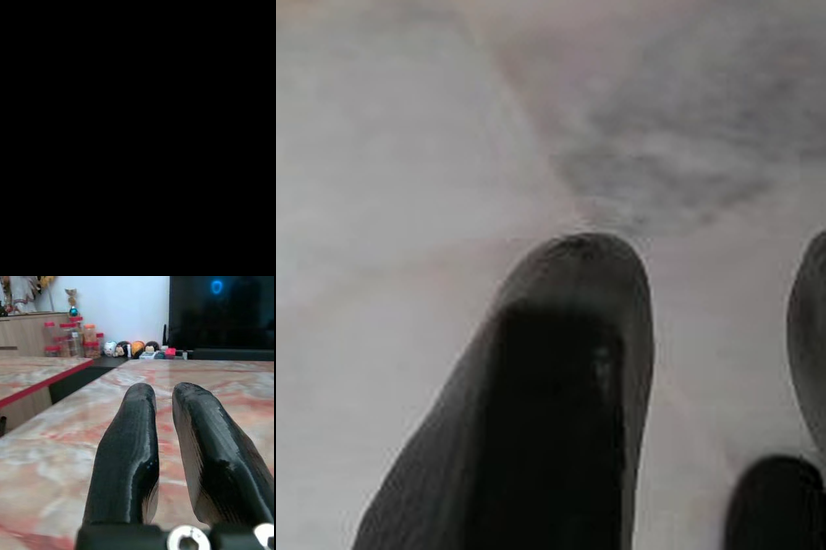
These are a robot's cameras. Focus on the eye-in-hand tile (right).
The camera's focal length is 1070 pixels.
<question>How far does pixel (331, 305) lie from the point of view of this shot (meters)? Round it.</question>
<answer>About 0.71 m.</answer>
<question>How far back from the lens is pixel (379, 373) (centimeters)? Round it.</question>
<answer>Close to 70 cm.</answer>
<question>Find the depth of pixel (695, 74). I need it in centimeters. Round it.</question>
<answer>Roughly 72 cm.</answer>
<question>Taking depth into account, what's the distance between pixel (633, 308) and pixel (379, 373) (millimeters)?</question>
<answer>Looks like 634 mm.</answer>
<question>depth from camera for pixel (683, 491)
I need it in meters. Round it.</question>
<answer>That's 0.68 m.</answer>
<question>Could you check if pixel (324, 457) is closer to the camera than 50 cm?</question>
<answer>No</answer>
